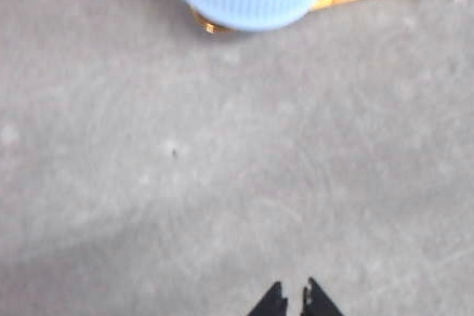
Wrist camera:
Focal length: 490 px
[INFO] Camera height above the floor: 25.8 centimeters.
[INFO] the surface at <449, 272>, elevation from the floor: 0.0 centimeters.
